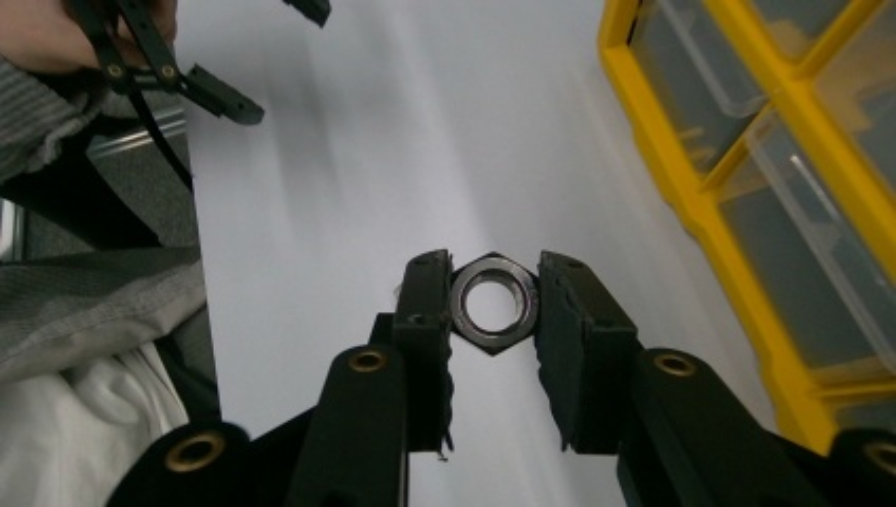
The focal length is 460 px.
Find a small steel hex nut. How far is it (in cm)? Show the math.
Pixel: (495, 269)
Opposite edges: (494, 254), (494, 353)
Apparent size = 353 - 254 = 99 px
True size ~ 2.3 cm
Depth = focal length * true size / apparent size = 460 * 2.3 / 99 = 10.7 cm
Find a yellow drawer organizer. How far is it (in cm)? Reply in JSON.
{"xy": [755, 79], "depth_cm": 20.2}
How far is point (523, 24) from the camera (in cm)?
36.7
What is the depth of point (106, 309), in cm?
36.8
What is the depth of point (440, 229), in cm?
31.2
